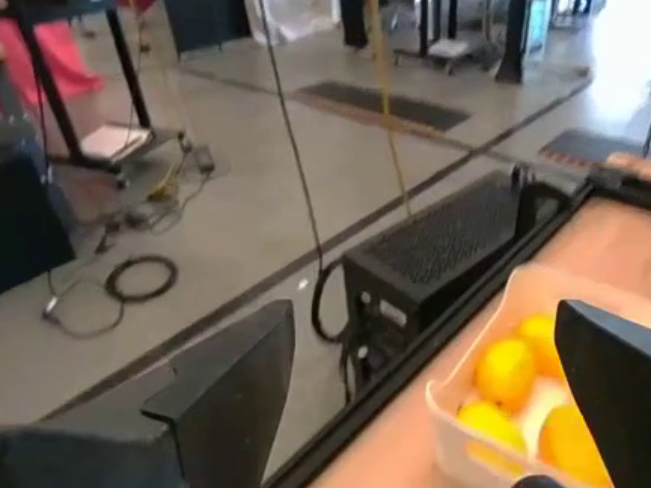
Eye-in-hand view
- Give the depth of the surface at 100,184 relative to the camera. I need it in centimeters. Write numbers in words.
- Two hundred seventy-eight centimetres.
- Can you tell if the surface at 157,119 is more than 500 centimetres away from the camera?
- No.
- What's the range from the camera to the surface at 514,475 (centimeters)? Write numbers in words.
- Thirty-one centimetres.
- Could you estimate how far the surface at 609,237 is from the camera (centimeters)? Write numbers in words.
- Sixty centimetres.
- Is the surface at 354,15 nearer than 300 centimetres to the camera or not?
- No.
